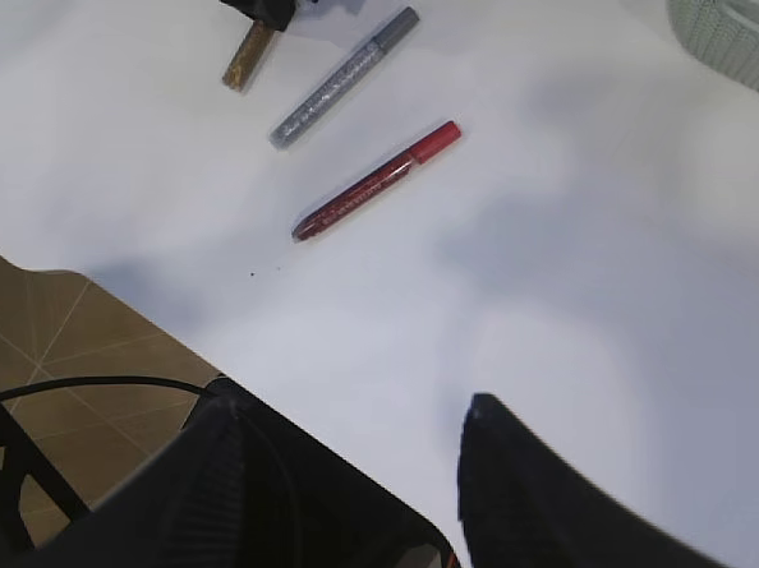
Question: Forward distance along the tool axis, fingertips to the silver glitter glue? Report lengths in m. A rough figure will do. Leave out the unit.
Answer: 0.35

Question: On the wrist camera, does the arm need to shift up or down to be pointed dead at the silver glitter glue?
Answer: up

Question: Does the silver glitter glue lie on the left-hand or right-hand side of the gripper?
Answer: right

